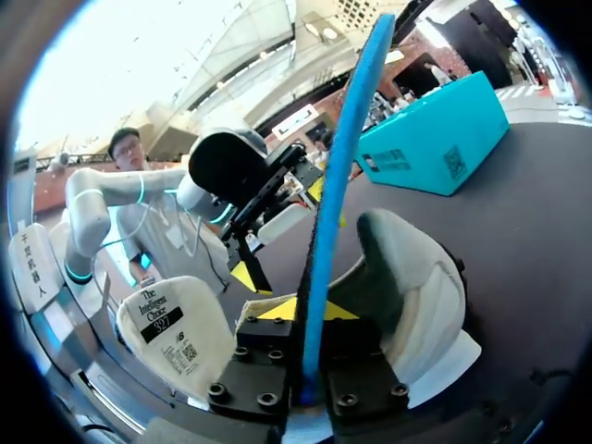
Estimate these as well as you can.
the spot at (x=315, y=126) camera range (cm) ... 653
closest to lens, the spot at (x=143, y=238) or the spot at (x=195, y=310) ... spot at (x=195, y=310)
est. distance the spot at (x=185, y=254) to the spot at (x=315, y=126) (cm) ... 704
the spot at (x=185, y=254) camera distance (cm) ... 71
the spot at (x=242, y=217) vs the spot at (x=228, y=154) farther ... spot at (x=242, y=217)
